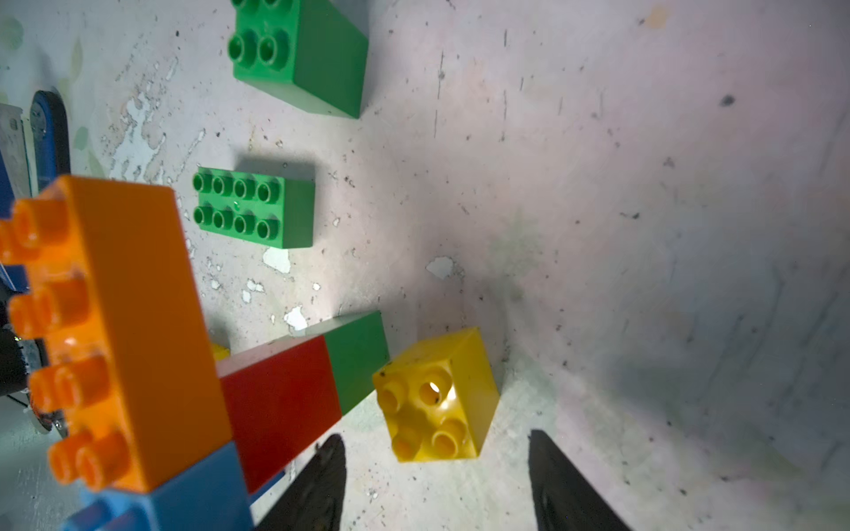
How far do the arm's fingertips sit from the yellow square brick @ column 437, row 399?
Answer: 1.3 centimeters.
